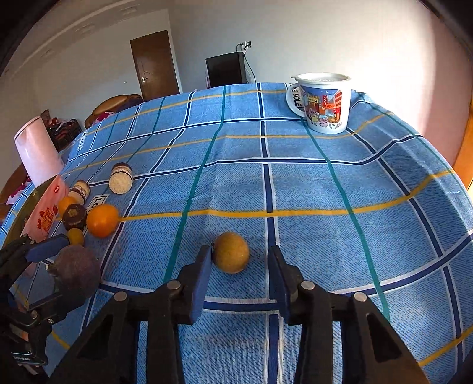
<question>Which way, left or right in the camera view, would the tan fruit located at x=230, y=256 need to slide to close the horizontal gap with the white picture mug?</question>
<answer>Right</answer>
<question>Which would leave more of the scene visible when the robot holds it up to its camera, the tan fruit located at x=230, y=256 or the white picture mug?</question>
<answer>The tan fruit</answer>
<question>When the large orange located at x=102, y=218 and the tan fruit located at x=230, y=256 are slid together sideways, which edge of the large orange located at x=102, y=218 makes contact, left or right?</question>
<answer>Right</answer>
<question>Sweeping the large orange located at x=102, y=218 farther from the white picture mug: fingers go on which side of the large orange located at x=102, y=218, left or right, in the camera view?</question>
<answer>Right</answer>
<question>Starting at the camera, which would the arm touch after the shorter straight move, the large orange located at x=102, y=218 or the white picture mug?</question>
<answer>The large orange</answer>
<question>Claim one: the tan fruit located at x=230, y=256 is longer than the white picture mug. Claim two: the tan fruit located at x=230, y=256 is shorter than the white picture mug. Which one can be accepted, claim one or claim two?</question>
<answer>Claim two</answer>
